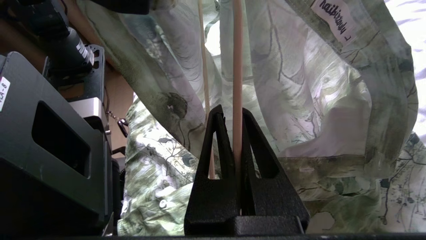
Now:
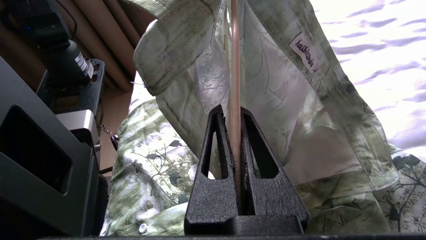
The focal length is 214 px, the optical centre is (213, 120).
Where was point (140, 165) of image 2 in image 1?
[154, 149]
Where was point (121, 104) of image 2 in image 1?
[119, 86]
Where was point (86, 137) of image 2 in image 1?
[97, 124]
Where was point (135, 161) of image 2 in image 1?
[148, 145]
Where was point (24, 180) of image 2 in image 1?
[57, 167]
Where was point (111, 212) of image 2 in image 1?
[129, 191]
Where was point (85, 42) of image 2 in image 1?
[74, 23]
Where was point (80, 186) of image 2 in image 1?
[99, 170]
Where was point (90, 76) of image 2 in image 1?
[92, 63]
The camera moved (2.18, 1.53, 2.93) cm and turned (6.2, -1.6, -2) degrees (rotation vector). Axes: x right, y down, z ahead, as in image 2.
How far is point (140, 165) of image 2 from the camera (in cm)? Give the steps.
Match in image 1: (154, 149)
Lens distortion: small
With the camera's turn undone = (154, 149) rotated by (-6.2, 1.6, 2) degrees = (158, 171)
Shift in x = 158 - 140 = 18 px
Pixels from centre = 158 - 213 = -55 px
Depth = (focal length · move right - pixels from centre · move ahead) / shift = (214 · 2.18 - (-55) · 2.93) / 18 = (466.52 - (-161.15)) / 18 = 627.67 / 18 = 34.9 cm
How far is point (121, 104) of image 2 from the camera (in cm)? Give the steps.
Match in image 1: (119, 86)
Lens distortion: small
With the camera's turn undone = (119, 86) rotated by (-6.2, 1.6, 2) degrees = (128, 107)
Shift in x = 128 - 121 = 7 px, too small to triangulate
Depth ≈ 158.4 cm
